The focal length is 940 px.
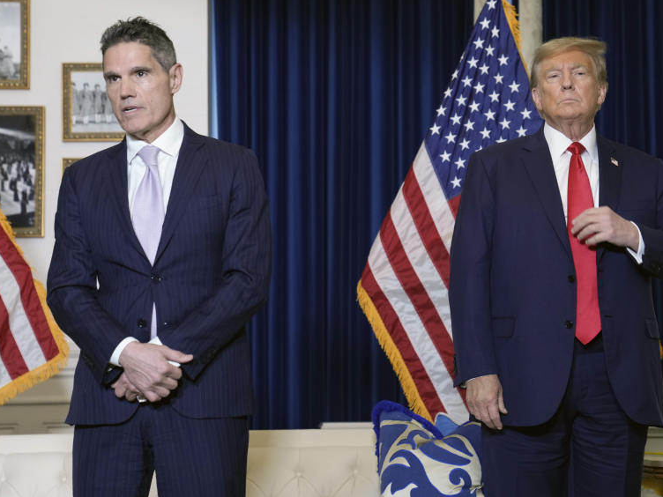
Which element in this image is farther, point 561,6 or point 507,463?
point 561,6

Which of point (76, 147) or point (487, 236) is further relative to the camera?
point (76, 147)

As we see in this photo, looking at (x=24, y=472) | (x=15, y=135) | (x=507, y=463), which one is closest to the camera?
(x=507, y=463)

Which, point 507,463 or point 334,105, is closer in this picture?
point 507,463

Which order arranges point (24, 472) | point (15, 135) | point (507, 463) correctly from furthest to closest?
point (15, 135) > point (24, 472) > point (507, 463)

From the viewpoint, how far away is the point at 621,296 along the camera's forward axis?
215 cm

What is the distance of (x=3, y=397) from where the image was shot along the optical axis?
128 inches

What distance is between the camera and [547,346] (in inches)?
82.4

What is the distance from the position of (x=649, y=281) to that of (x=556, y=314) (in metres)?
0.28

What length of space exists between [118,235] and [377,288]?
1.67 meters

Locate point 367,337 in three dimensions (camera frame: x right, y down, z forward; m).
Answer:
(0.17, 0.43, 4.52)

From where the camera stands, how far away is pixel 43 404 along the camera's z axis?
438 centimetres

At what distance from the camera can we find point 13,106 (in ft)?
14.8

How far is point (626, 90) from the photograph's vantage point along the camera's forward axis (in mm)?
4596

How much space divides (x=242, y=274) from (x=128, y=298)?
0.25 meters

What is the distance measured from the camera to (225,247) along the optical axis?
2.06 meters

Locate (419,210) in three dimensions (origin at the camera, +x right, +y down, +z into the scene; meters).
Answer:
(0.34, -0.15, 3.64)

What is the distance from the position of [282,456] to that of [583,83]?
1.46m

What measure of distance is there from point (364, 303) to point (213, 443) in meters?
1.66

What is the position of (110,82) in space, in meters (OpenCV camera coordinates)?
(-0.49, -0.37, 2.11)

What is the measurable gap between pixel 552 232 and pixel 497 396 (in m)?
0.40

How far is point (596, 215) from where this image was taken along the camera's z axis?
6.81 feet

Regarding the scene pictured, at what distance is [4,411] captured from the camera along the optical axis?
4365mm
